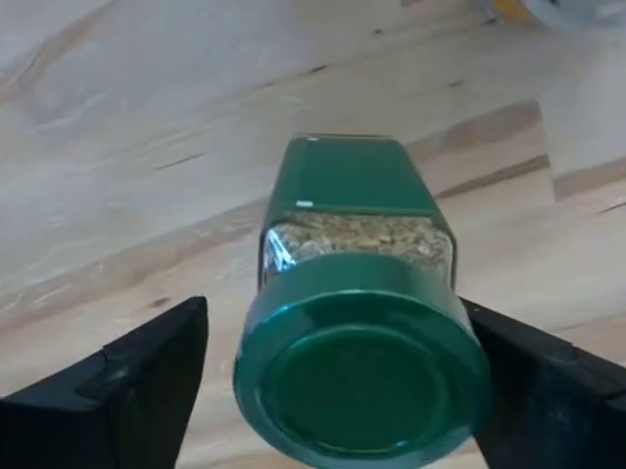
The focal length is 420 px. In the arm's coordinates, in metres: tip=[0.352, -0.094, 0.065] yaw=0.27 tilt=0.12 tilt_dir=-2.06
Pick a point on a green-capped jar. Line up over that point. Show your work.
Green-capped jar: at (361, 386)
Going straight down, the gripper lands at: (315, 311)
Offset right in the image: about 0.008 m
Offset up in the image: about 0.010 m (measured parallel to the ground, though from here the point appears below the landing spot)
Image right, in the arm's axes = (cos(yaw), sin(yaw)) = (cos(0.27), sin(0.27)) = (0.964, 0.267)
Image up, in the arm's axes = (-sin(yaw), cos(yaw)) = (-0.267, 0.964)
Move = offset right * image right + offset up * image up = 0.008 * (0.964, 0.267) + 0.010 * (-0.267, 0.964) = (0.005, 0.012) m
Target = tip + move = (0.352, -0.094) + (0.005, 0.012) = (0.357, -0.082) m
Distance to move = sqrt(0.005^2 + 0.012^2) = 0.013 m
Lined up before moving (within 0.02 m)? 0.013 < 0.02, so yes
